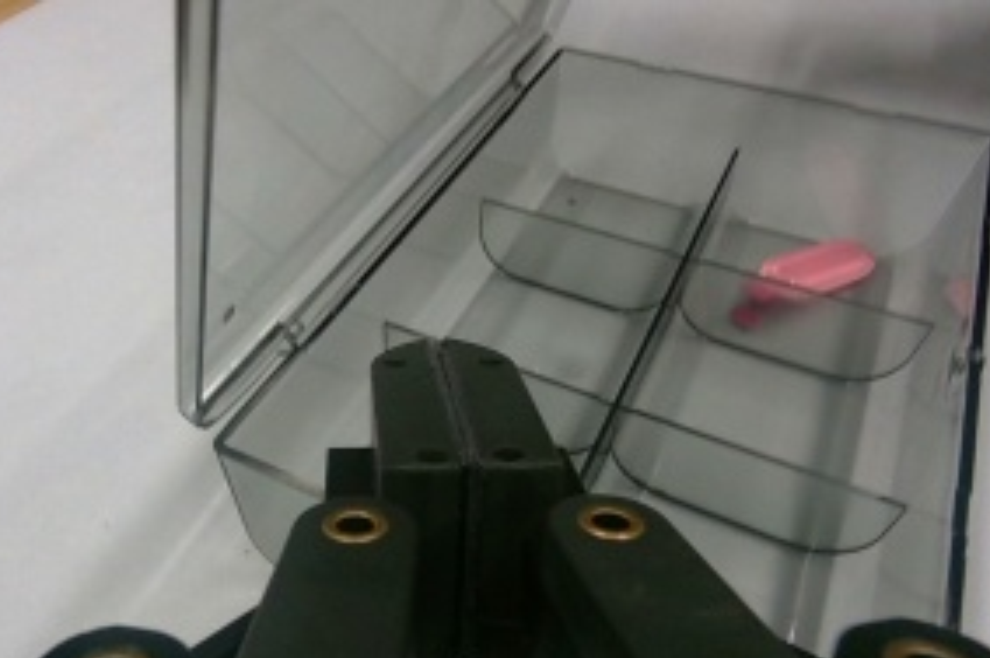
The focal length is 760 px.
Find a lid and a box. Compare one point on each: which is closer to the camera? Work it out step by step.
Lid: at (341, 92), depth ~ 16.3 cm
Box: at (474, 183), depth ~ 21.3 cm
Comparison: 16.3 < 21.3
Closer: lid
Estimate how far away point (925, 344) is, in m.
0.187
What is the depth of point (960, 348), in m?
0.157
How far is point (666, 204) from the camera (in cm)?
26.3
